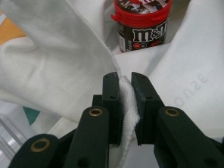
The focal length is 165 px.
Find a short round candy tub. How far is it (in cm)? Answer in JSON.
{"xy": [141, 18], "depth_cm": 16.9}
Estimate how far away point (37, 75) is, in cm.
13.4
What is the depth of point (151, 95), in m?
0.080
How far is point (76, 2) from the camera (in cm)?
19.4
